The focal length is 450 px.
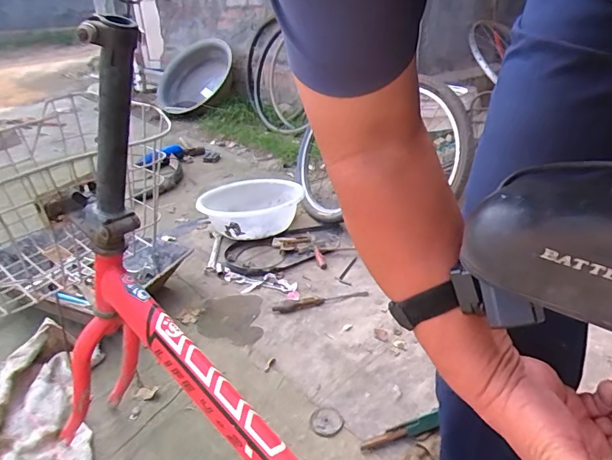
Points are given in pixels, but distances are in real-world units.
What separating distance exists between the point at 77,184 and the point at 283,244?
80.7 cm

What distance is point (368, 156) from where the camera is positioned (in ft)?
1.018

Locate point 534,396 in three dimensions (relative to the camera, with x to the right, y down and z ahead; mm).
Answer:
(157, 114, 310)

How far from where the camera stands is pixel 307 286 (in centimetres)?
116.4

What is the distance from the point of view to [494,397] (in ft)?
1.051

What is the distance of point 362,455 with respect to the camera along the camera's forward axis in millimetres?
737

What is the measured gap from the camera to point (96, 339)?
0.620 m

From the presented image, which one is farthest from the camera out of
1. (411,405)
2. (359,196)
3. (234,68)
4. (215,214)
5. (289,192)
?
(234,68)

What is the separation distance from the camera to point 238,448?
49.6 cm

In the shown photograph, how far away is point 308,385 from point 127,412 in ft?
1.115

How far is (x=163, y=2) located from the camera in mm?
2428

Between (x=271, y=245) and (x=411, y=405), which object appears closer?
(x=411, y=405)

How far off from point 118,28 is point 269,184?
3.751 feet

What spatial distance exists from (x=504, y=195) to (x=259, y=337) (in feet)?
2.819

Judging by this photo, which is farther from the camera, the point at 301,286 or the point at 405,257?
the point at 301,286

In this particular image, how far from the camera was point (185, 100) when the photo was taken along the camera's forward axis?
7.522 feet

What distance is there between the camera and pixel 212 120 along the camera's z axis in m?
2.248

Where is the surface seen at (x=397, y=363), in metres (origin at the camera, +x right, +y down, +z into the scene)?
(0.182, 0.265, 0.901)

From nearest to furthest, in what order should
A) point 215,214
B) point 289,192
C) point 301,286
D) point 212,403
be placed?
point 212,403, point 301,286, point 215,214, point 289,192

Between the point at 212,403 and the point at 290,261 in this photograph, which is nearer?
the point at 212,403

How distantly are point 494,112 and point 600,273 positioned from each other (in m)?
0.255

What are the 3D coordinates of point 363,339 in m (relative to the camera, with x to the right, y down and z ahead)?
(0.125, 0.239, 0.984)

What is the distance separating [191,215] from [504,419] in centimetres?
126.2
